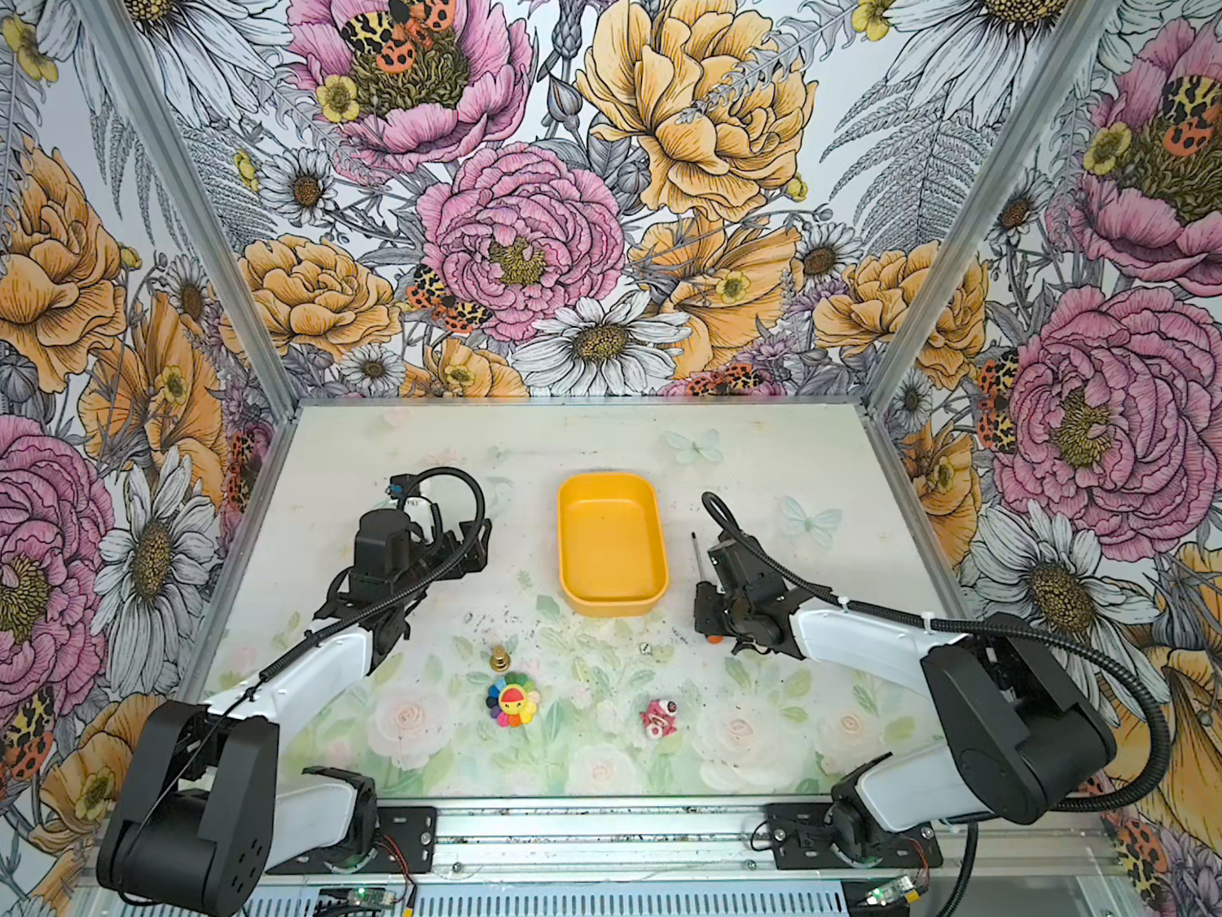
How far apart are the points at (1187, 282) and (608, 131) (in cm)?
70.1
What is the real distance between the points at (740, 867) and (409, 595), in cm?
51.7
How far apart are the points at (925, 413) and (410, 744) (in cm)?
102.4
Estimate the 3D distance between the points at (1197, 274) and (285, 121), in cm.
111.7
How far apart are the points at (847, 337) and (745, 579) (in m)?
0.657
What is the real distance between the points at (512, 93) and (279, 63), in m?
0.308
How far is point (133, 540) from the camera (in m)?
0.831
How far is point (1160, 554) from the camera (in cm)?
69.4
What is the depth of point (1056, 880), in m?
0.761
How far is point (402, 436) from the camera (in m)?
1.188
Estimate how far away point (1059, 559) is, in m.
0.831
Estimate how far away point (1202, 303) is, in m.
0.649
